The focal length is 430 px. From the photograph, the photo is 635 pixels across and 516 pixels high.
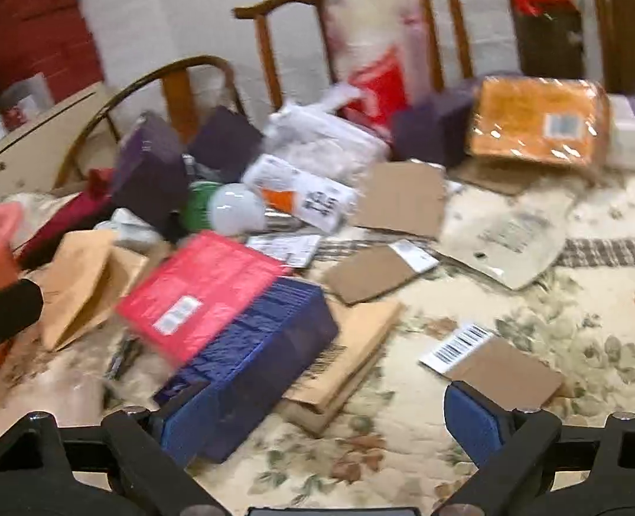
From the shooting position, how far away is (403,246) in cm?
31.0

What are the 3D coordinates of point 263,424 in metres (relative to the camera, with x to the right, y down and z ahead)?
(-0.029, 0.087, 0.220)

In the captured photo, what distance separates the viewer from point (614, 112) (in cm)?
32.2

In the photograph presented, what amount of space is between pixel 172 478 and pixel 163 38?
1.645 meters

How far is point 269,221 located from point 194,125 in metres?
1.193

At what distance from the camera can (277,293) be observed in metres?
0.246

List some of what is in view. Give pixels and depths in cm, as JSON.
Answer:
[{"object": "blue box", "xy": [255, 360], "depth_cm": 21.1}, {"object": "red box", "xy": [202, 298], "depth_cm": 26.2}]

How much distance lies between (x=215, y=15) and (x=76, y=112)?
58.2 centimetres

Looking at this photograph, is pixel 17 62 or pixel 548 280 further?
pixel 17 62

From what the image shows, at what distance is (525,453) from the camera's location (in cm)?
7.0

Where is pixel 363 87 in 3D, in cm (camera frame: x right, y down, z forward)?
(4.6, -17.5, 42.8)

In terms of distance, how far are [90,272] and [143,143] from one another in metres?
0.129

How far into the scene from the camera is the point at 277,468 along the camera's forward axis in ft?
0.639

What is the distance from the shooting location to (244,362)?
0.208 metres

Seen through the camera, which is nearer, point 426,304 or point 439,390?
point 439,390

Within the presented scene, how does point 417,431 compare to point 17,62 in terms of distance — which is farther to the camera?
point 17,62

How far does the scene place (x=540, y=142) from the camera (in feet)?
1.027

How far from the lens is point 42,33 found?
1.180m
